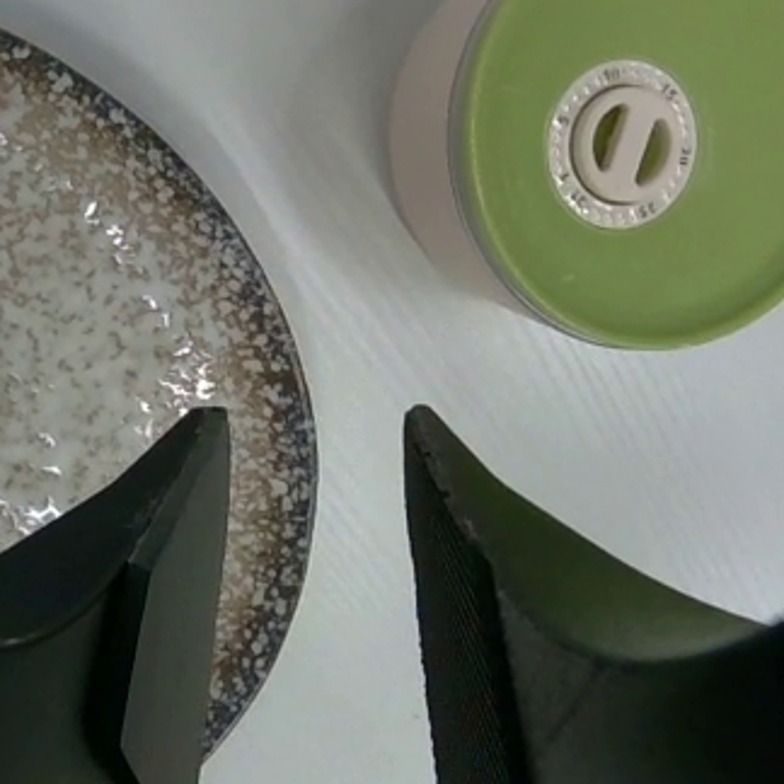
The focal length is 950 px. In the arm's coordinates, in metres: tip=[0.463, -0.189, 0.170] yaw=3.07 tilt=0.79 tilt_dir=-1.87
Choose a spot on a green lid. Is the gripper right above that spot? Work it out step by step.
Green lid: at (659, 102)
Spot straight below the gripper: (217, 326)
Error right in the picture ≈ 0.109 m
Error up in the picture ≈ 0.060 m
Picture right, in the arm's axes = (cos(yaw), sin(yaw)) = (cos(3.07), sin(3.07)) = (-0.997, 0.072)
Picture up, in the arm's axes = (-sin(yaw), cos(yaw)) = (-0.072, -0.997)
Move = error right * picture right + error up * picture up = 0.109 * (-0.997, 0.072) + 0.060 * (-0.072, -0.997) = (-0.113, -0.052) m
Goal = tip + move = (0.463, -0.189) + (-0.113, -0.052) = (0.350, -0.241) m
Length of the move = sqrt((-0.113)^2 + (-0.052)^2) = 0.124 m
Lined up (within 0.02 m)? 0.124 >= 0.02, so no
